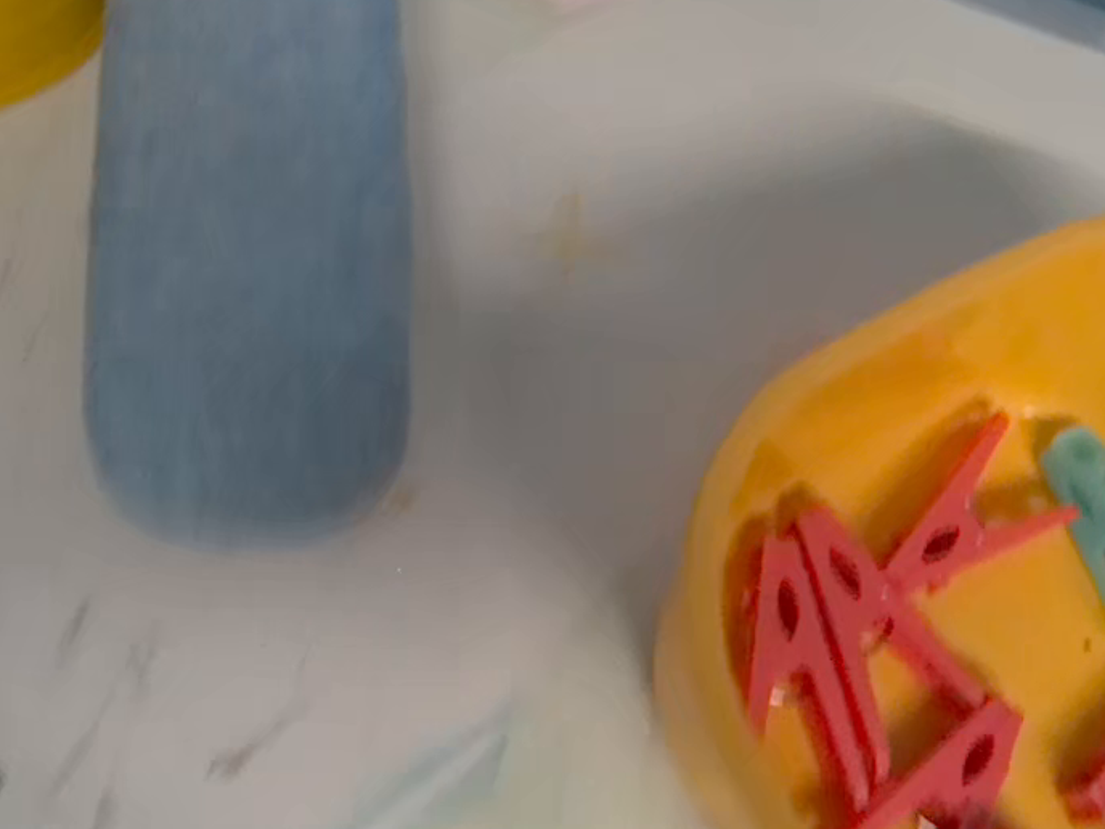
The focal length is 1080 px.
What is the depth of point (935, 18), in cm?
32.7
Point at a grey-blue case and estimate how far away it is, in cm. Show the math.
Location: (249, 185)
Edge pixels: (93, 180), (413, 190)
Size in pixels = √((413 - 93)² + (190 - 180)²) = 320 px
Physical size ≈ 6.1 cm
Depth = focal length × physical size / size in pixels = 1080 × 6.1 / 320 = 20.6 cm
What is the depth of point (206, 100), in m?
0.215
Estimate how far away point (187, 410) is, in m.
0.199
